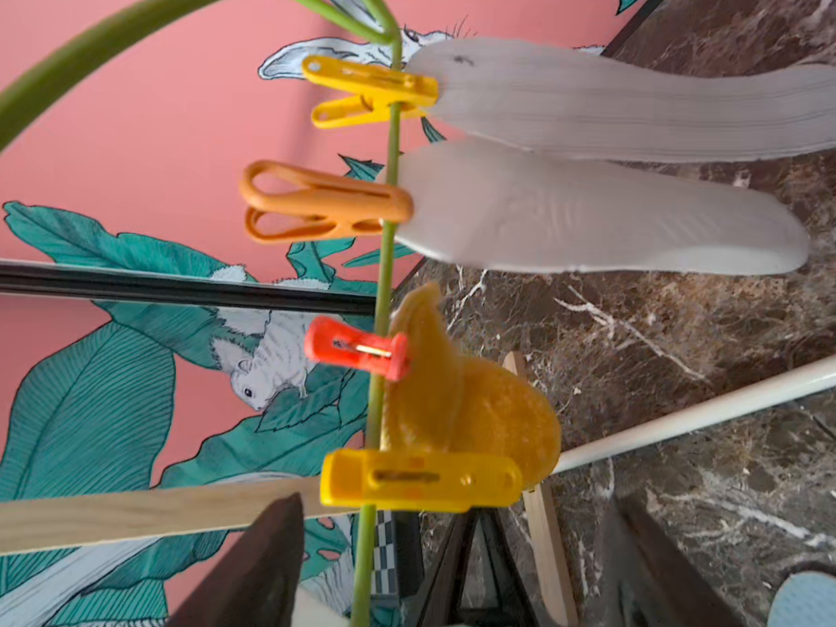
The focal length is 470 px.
end effector line-up move for the orange clip seen at x=335, y=219:
3.6 centimeters to the left, then 3.1 centimeters up
the yellow clip seen at x=446, y=482 ahead of fingertips along the approach axis:
2.1 centimeters
fingertip approach offset of the orange clip seen at x=335, y=219:
7.4 centimeters
